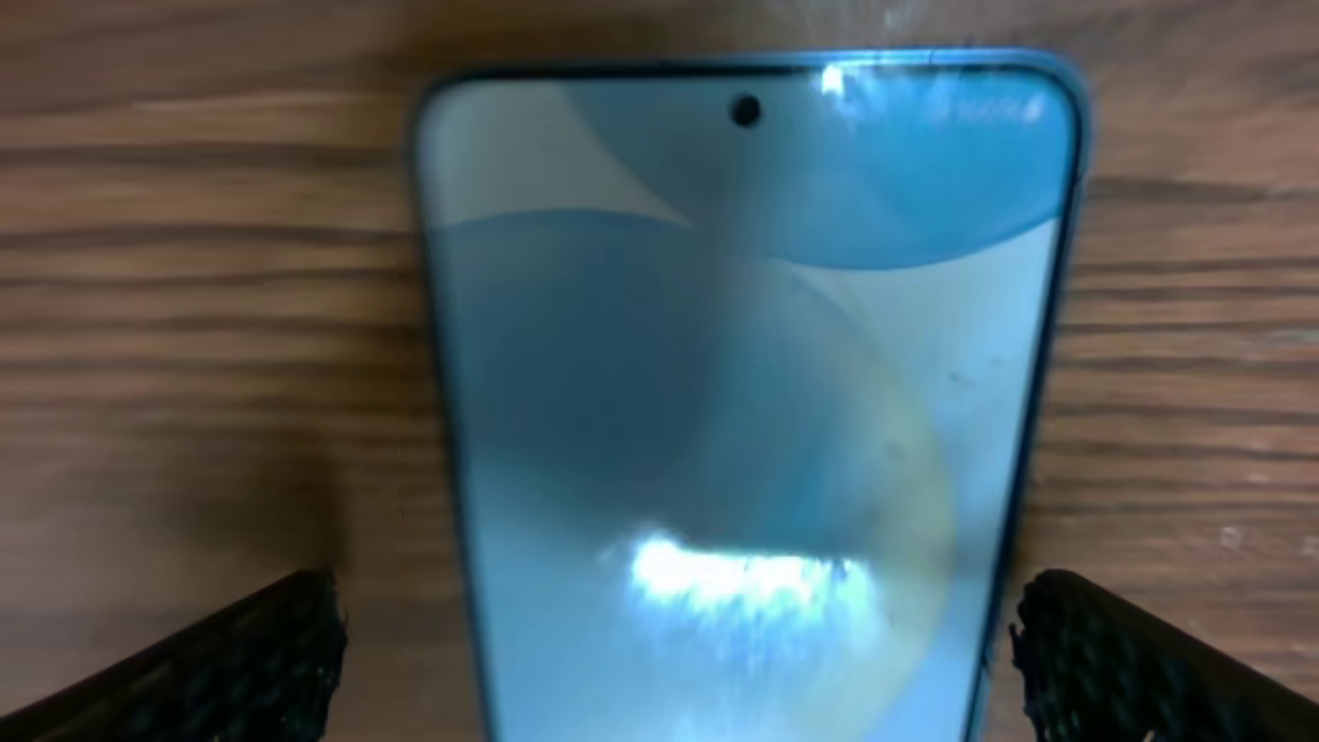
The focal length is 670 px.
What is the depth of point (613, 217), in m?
0.084
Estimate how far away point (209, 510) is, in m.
0.100
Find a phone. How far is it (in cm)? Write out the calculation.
Position in the image: (745, 246)
Endpoints: (444, 395), (1039, 395)
Apparent size = 1039 - 444 = 595 px
Actual size: about 8.2 cm
Distance = focal length * actual size / apparent size = 670 * 8.2 / 595 = 9.2 cm
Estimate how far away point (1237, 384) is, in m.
0.091
